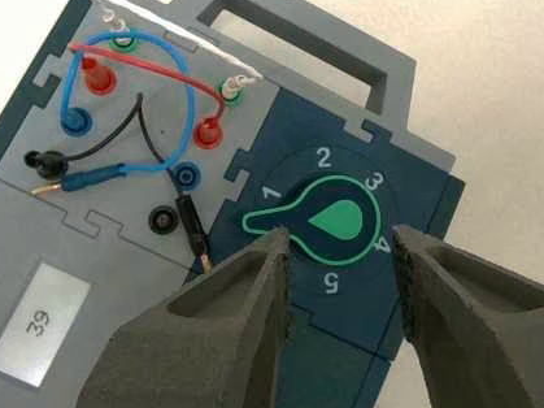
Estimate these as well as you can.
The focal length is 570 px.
Suppose a sheet of paper hides the photo's right half. Would most of the display be hidden?
a: no
b: yes
a: no
Would the display be in the half of this photo touching the neighbouring image if the neighbour went on the right?
a: no
b: yes
a: no
